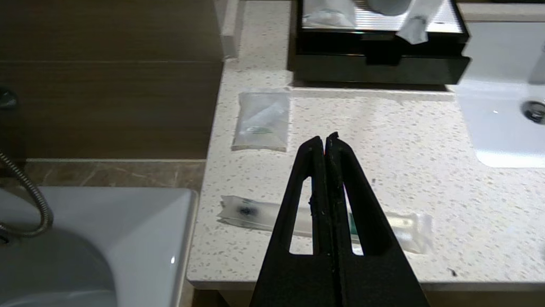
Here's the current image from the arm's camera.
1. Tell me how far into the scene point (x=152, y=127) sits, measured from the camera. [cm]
That's 62.7cm.
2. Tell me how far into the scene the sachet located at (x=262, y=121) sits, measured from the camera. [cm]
That's 40.7cm.
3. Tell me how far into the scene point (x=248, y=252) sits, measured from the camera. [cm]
That's 33.5cm.
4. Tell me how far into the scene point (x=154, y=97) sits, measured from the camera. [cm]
That's 56.4cm.
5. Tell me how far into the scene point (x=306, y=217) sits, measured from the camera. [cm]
That's 34.3cm.
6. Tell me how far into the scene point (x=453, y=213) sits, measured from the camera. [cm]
That's 34.5cm.
